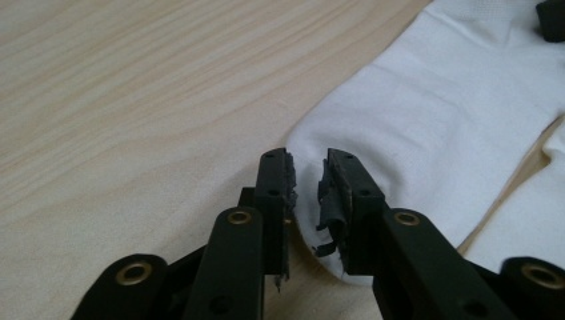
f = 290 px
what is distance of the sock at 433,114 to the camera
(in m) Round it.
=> 0.13 m
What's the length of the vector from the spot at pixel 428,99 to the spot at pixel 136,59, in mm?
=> 136 mm
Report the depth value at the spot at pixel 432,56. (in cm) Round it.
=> 15 cm
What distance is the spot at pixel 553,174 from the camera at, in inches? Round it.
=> 5 in
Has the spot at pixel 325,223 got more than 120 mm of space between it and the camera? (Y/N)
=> N
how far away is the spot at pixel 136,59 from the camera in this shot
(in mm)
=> 135 mm
